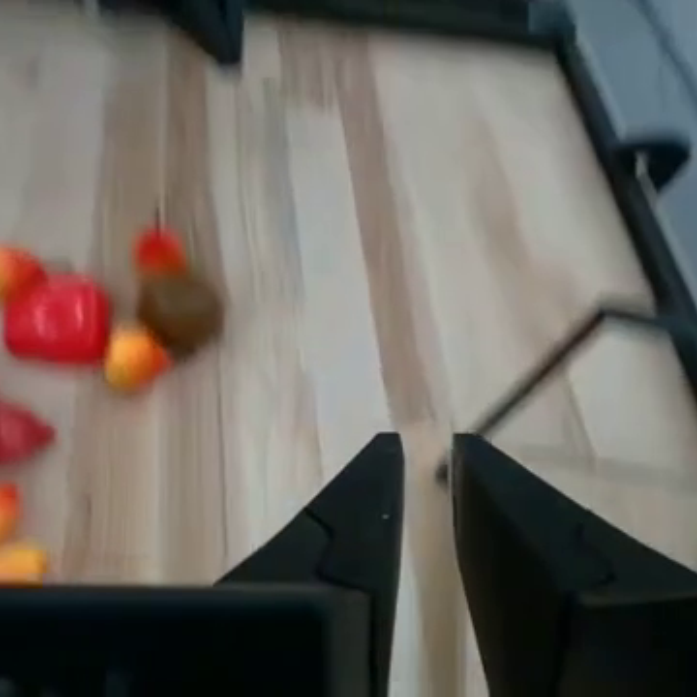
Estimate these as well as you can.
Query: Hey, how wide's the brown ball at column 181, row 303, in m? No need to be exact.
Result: 0.05 m
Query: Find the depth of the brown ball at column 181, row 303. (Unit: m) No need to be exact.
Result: 0.35 m
